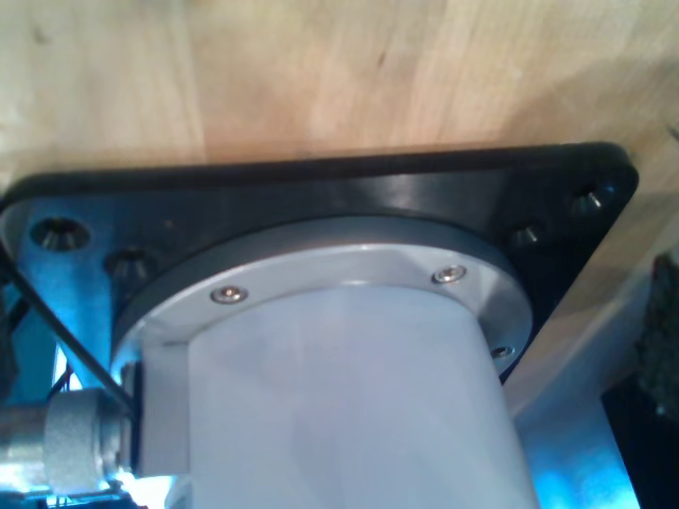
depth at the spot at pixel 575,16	115 mm.
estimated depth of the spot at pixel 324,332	143 mm.
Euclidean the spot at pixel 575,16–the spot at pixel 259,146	63 mm.
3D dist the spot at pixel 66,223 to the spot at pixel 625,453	200 mm.
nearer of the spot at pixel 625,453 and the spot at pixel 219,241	The spot at pixel 219,241.
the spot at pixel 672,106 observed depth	139 mm.
